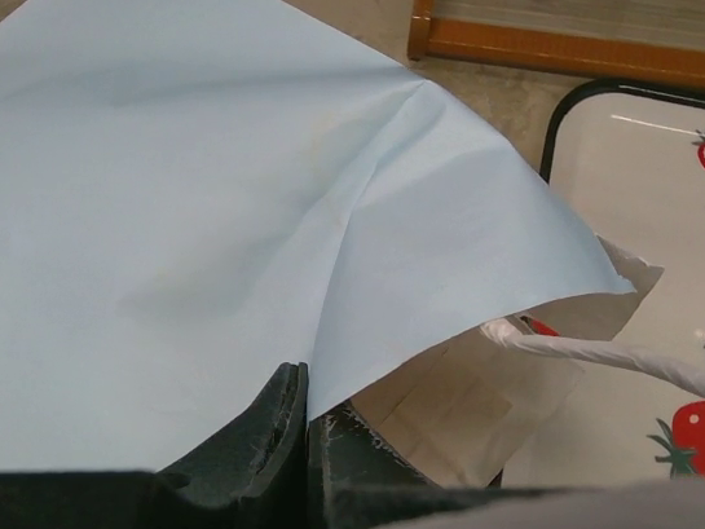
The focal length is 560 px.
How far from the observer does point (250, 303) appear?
0.611 ft

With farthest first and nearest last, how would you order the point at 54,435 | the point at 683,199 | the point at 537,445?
the point at 683,199, the point at 537,445, the point at 54,435

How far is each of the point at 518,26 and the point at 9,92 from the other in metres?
0.297

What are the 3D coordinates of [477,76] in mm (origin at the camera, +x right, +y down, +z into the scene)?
(78, -117, 354)

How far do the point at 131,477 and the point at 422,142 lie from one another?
5.70 inches

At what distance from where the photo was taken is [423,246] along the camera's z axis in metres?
0.138

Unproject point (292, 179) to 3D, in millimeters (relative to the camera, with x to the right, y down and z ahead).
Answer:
(-21, -30, 197)

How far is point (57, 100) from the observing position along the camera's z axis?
234mm

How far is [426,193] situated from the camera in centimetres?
15.2

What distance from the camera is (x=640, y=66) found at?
0.333 meters

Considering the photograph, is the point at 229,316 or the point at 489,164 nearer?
the point at 489,164

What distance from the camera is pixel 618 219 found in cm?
32.0

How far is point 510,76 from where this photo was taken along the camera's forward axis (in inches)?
13.95

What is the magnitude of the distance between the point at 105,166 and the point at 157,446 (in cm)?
11.2

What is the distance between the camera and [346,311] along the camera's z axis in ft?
0.417

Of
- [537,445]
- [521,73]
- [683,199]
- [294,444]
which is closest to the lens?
[294,444]

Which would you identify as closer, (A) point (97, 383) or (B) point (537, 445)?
(A) point (97, 383)

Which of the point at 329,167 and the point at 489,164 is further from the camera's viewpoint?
the point at 329,167

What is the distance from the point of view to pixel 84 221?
0.697ft

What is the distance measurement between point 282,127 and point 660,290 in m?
0.228

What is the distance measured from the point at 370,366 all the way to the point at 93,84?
192 millimetres

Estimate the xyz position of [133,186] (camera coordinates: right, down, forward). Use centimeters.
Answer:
(-8.5, -3.0, 21.4)
